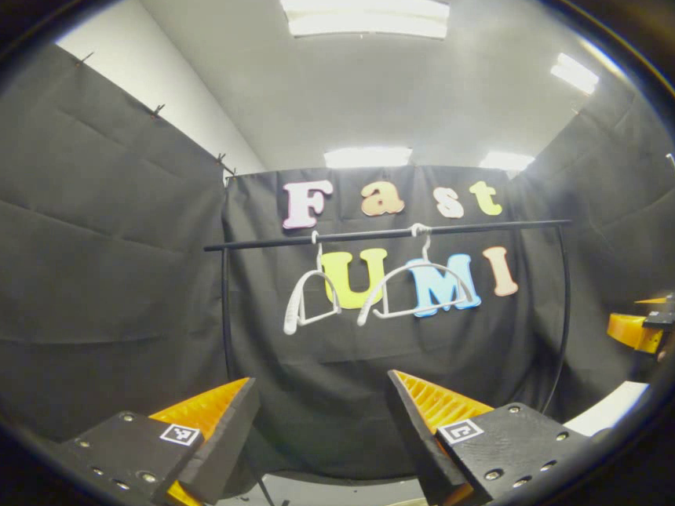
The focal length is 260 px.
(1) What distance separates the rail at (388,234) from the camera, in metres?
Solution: ~0.53 m
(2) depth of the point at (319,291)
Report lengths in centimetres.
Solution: ~117 cm
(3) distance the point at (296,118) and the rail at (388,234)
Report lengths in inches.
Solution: ~90 in
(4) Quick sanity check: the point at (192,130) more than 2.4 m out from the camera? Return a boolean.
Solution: False
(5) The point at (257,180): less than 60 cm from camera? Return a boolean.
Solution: False
